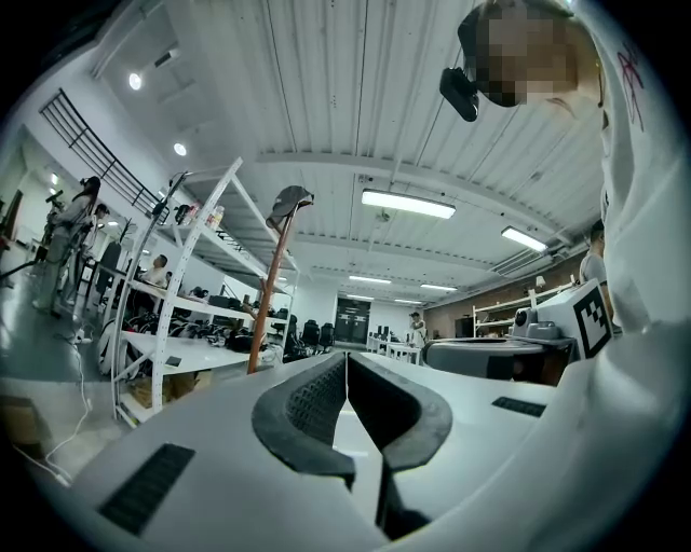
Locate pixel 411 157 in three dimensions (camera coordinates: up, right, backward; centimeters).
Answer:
(133.8, 75.0, -153.7)

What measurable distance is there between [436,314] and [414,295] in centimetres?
135.3

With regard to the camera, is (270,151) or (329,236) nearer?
(270,151)

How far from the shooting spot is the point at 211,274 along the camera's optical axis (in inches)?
139.21

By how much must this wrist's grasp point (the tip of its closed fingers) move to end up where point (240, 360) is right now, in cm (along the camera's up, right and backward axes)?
(-67.8, -91.3, -106.4)

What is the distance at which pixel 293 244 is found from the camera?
148.55 inches

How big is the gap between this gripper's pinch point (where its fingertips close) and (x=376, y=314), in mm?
5215

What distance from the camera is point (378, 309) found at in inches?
201.91

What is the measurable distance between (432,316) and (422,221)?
13.435ft

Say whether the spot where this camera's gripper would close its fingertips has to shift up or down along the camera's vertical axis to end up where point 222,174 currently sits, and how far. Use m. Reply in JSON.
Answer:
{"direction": "up", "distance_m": 0.722}

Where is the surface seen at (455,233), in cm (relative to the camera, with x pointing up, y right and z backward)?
(78.5, 201.3, -262.8)

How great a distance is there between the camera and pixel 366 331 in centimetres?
491.5

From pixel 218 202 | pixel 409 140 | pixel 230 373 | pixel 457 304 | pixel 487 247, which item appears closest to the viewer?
pixel 218 202

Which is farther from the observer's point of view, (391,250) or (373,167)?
(391,250)

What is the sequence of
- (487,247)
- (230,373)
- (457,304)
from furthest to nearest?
(457,304), (487,247), (230,373)

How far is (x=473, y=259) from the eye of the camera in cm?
333.1

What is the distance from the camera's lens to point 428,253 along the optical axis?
3.409 meters

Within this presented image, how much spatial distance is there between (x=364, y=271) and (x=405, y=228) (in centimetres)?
210.5

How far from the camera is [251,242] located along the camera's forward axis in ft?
5.873

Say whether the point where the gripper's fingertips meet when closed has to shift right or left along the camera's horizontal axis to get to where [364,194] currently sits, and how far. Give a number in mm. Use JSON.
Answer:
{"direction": "right", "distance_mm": 210}

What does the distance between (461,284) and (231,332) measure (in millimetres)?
5764

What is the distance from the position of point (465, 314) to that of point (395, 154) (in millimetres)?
4942

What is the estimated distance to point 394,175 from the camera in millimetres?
1559

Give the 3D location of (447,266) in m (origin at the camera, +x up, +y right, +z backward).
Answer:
(0.233, 2.586, -3.751)

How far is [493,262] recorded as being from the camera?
3240mm

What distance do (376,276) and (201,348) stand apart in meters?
4.206
